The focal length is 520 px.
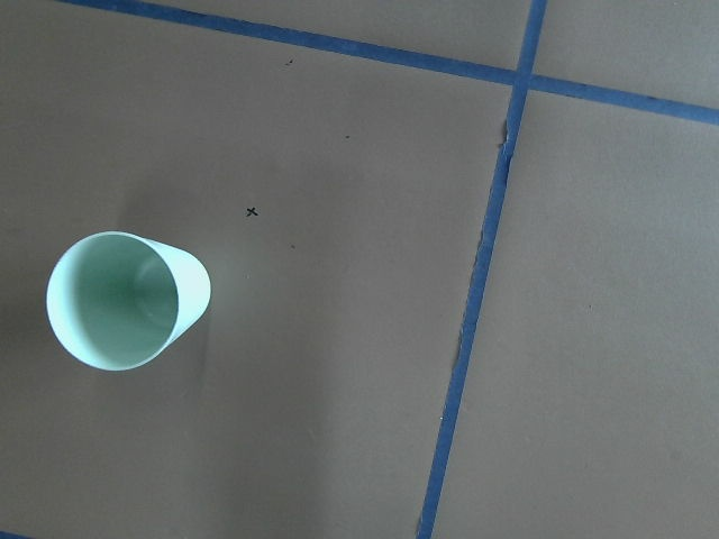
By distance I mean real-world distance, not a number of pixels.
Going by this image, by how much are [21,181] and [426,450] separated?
13.61 inches

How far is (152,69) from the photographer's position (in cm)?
36.2

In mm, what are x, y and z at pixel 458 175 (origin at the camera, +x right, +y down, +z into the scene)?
(68, -64, 359)

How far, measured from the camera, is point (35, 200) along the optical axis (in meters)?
0.37

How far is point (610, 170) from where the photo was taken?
35.6 cm

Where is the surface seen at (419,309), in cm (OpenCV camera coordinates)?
(4.1, 2.9, 36.4)

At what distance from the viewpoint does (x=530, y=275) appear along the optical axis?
361 mm

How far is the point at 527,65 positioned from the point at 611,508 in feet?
1.03

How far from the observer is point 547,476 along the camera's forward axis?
367mm

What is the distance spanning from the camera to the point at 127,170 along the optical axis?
1.200ft

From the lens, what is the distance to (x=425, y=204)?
36.0cm

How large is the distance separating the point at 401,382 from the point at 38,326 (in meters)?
0.26

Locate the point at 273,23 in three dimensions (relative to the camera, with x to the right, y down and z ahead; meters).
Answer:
(-0.060, -0.169, 0.358)

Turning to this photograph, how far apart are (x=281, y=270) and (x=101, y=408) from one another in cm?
16.5

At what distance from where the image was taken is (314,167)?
1.186 feet

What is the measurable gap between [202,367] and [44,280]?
0.13 m

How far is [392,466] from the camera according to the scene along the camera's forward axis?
0.37 metres

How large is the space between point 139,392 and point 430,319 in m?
0.21
